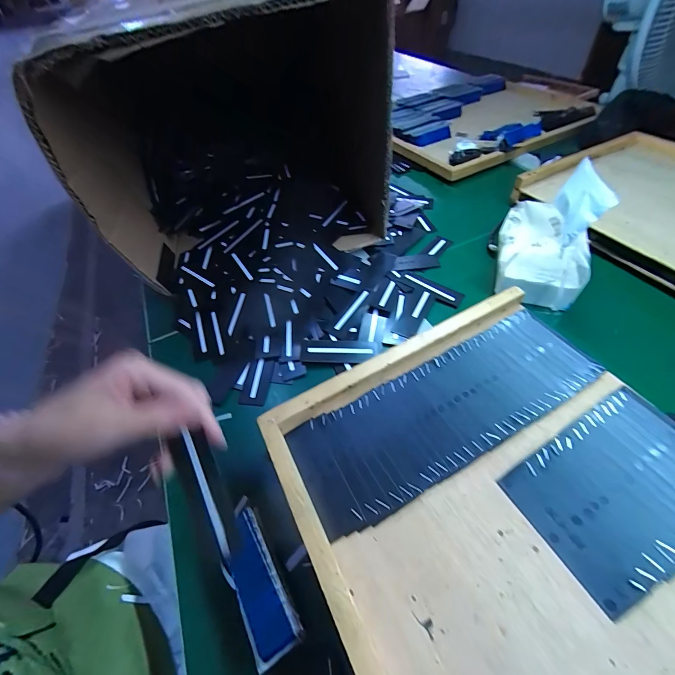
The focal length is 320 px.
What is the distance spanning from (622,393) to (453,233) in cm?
35.8

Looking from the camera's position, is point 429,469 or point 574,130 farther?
point 574,130

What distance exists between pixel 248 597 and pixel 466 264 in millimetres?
470

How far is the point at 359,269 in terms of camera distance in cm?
45.8

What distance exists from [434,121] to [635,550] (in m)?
0.893

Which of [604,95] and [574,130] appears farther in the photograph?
[604,95]

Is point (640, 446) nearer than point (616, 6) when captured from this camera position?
Yes

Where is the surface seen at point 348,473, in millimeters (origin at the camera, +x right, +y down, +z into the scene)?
(9, 107, 250)

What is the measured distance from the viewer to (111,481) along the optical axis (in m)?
1.071

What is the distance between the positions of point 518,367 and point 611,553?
14.5 cm

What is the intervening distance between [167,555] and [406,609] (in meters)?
0.283

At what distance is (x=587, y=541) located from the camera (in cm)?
21.2

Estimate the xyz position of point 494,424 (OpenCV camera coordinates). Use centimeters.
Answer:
(13.1, 7.2, 26.5)

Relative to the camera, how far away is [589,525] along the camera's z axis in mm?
216

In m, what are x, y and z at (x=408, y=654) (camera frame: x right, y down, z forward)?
(0.043, 0.190, 0.190)

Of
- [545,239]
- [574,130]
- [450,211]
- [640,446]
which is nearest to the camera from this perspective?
[640,446]

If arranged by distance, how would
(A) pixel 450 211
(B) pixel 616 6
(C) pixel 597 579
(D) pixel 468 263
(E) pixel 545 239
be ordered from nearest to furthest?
1. (C) pixel 597 579
2. (E) pixel 545 239
3. (D) pixel 468 263
4. (A) pixel 450 211
5. (B) pixel 616 6

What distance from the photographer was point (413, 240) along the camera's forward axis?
0.530 meters

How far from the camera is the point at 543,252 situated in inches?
15.20

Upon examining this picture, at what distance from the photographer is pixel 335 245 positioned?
0.484 meters

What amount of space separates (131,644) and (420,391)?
335 millimetres

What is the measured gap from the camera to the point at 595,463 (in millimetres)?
239

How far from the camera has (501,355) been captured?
307 millimetres
